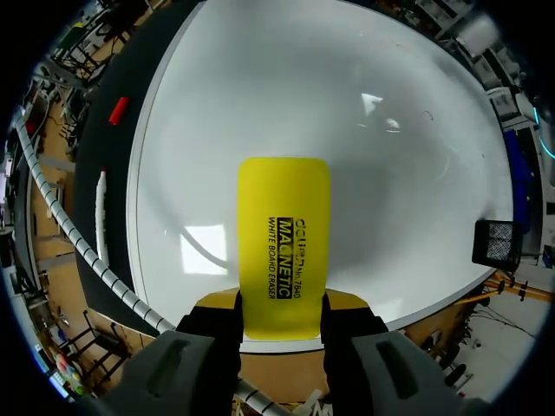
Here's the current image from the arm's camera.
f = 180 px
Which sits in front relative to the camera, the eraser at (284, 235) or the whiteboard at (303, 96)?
the eraser
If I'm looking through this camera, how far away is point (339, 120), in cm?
15.6 centimetres
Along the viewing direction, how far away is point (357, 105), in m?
0.157 metres
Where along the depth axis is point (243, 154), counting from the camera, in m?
0.150 metres
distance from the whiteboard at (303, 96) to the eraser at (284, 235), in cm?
14.4 centimetres
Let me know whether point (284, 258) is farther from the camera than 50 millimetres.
yes
